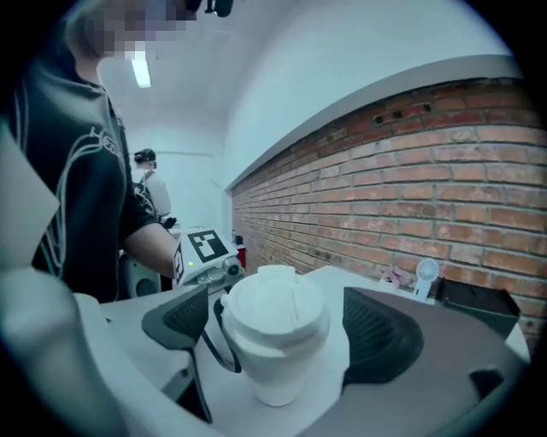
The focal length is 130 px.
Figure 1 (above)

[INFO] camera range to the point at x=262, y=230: 4 ft.
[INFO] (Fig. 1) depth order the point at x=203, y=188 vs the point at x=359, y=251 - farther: The point at x=203, y=188.
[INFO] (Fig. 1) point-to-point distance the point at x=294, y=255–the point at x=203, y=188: 7 ft.
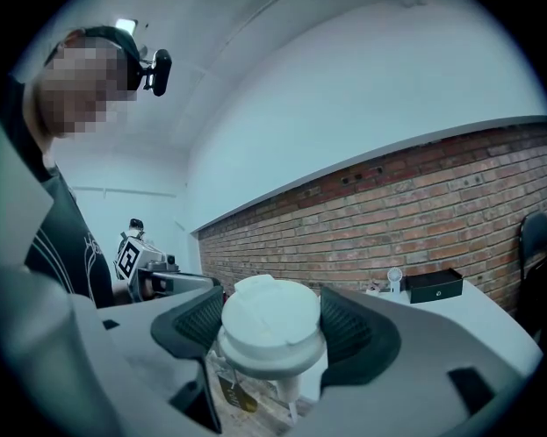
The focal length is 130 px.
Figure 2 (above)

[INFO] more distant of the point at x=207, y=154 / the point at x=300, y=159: The point at x=207, y=154.
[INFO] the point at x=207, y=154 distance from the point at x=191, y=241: 5 ft.
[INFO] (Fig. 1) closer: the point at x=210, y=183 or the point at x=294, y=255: The point at x=294, y=255.
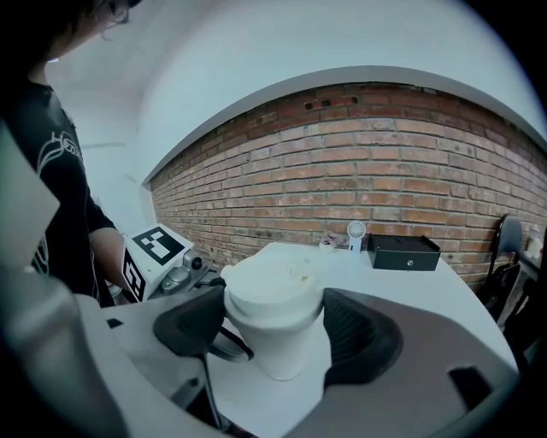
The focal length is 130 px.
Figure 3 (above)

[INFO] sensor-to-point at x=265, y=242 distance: 2 ft.
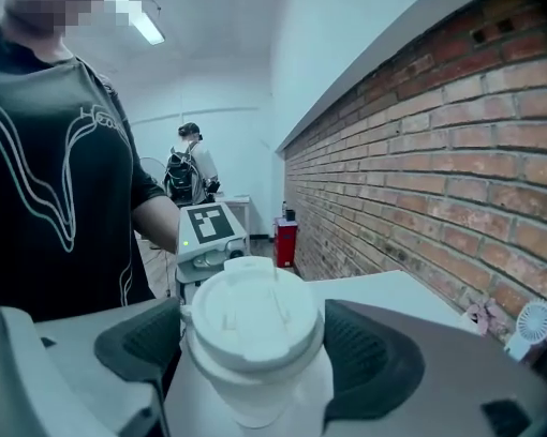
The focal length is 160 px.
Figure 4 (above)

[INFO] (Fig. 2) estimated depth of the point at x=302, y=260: 3 ft.
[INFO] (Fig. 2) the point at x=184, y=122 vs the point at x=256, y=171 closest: The point at x=256, y=171.
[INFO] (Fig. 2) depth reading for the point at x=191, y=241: 7 ft.
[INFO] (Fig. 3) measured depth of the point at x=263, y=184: 2 ft.
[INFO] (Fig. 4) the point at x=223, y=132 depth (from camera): 7 ft.
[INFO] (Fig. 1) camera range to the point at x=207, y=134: 7 ft.
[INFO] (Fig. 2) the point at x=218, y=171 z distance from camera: 4 ft.
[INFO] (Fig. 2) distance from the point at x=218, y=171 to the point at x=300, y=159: 3 ft.
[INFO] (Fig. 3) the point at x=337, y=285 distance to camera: 1 ft.
